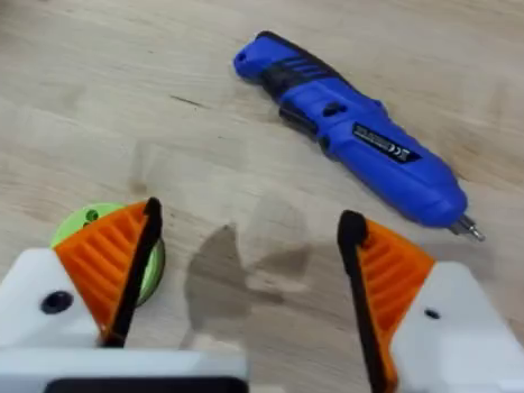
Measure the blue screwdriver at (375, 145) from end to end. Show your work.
Real size ≈ 21.9 cm
Edge pixels: (248, 43), (475, 225)
Apparent size = √((475 - 248)² + (225 - 43)²) = 291 px
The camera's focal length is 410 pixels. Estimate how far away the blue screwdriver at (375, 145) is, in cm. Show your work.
Distance = focal length · real size / apparent size = 410 · 21.9 / 291 = 30.9 cm
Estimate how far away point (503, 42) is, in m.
0.333
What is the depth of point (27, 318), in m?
0.139
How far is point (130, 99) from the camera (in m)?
0.358
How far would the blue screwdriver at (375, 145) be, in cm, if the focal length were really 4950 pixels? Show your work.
Distance = focal length · real size / apparent size = 4950 · 21.9 / 291 = 372.5 cm
